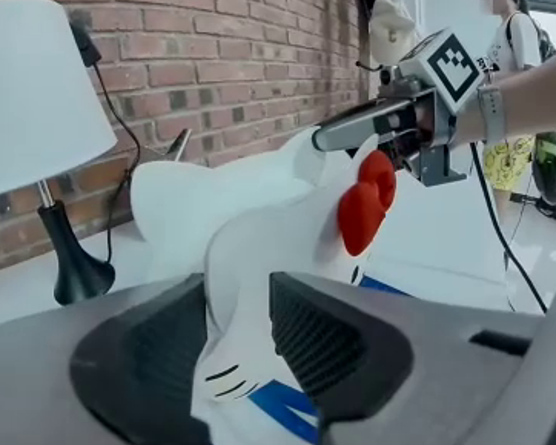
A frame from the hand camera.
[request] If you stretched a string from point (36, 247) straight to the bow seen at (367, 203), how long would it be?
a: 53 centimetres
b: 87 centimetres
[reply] a: 53 centimetres
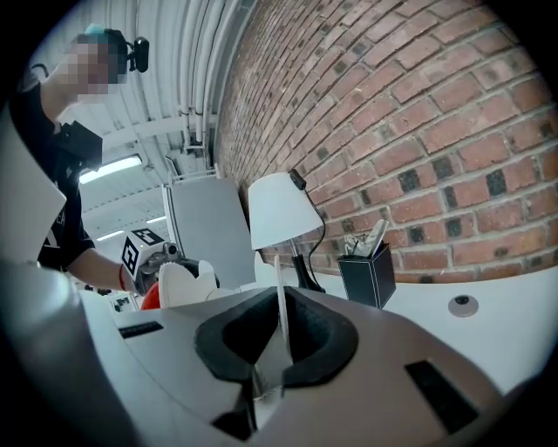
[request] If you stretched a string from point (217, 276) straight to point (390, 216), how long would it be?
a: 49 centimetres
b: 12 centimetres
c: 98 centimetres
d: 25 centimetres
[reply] c: 98 centimetres
